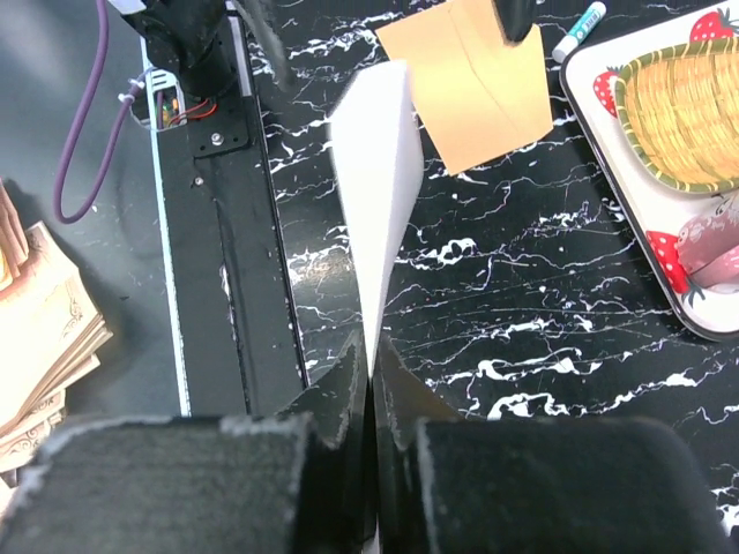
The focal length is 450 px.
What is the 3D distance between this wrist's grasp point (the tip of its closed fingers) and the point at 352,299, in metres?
0.33

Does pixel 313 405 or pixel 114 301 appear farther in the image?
pixel 114 301

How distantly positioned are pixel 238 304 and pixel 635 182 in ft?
1.46

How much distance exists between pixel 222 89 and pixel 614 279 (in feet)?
1.61

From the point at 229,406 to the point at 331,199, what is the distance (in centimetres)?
24.7

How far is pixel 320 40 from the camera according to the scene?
561 millimetres

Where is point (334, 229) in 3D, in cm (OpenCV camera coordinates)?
(-4.4, -5.8, 50.1)

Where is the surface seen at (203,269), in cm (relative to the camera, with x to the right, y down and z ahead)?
(-18.7, -1.4, 49.5)

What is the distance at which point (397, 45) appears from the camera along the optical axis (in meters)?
0.55

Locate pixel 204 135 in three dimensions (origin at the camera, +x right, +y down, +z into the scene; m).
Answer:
(-0.199, -0.173, 0.530)

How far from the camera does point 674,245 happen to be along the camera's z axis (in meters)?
0.46

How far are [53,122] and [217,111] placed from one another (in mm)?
217

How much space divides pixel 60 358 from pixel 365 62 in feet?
1.53

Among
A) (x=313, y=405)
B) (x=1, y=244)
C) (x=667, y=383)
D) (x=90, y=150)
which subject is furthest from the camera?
(x=90, y=150)

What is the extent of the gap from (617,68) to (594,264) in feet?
0.79

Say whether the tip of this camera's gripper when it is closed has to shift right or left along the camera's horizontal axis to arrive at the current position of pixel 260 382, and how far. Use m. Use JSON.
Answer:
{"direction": "left", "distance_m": 0.115}

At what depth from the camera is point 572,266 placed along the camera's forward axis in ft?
1.54

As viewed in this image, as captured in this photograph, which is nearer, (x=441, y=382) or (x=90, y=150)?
(x=441, y=382)

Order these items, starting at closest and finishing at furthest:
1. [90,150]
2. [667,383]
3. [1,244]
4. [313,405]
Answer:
[313,405]
[667,383]
[1,244]
[90,150]

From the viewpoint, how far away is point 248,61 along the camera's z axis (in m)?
0.56

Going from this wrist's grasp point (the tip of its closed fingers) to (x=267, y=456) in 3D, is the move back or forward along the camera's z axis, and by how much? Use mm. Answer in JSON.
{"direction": "back", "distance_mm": 109}

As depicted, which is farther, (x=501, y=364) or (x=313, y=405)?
(x=501, y=364)

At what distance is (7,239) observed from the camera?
1.598 ft

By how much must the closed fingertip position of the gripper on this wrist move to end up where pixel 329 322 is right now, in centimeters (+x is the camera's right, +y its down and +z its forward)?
(-4.5, 2.3, 32.6)

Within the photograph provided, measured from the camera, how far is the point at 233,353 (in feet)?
1.54

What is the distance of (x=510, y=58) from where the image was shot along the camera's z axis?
531mm

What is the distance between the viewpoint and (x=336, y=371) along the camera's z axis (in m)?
0.11
